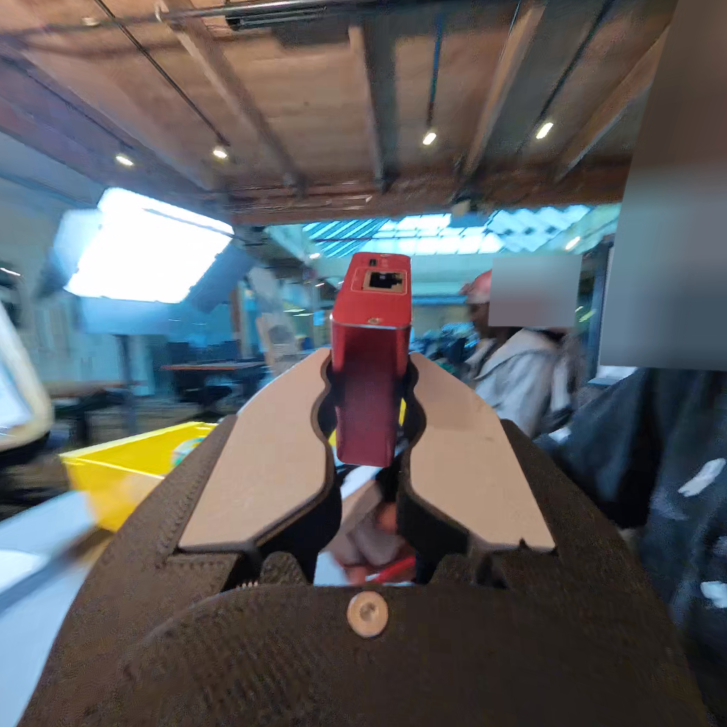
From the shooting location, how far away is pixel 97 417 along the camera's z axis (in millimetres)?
4516

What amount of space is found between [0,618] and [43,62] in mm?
4433

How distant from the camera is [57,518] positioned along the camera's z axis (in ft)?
1.657

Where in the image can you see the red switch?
[371,361]

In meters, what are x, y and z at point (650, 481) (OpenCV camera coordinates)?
(0.290, 0.121, 0.332)

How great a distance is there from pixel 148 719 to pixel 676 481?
1.235 feet

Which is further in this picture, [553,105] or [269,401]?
[553,105]

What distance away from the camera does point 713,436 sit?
0.259 metres

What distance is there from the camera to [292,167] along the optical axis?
4.832 m

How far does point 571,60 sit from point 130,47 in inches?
148.39

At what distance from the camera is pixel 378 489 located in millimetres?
219

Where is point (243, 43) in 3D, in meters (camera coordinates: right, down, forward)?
(-0.993, -2.625, 3.012)

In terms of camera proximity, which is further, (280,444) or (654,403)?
(654,403)

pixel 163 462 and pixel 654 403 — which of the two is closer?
pixel 654 403

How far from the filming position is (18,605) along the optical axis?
1.091ft

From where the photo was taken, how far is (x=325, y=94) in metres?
3.536

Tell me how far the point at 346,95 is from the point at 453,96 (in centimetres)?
106.6

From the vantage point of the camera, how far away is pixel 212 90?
3.530 metres
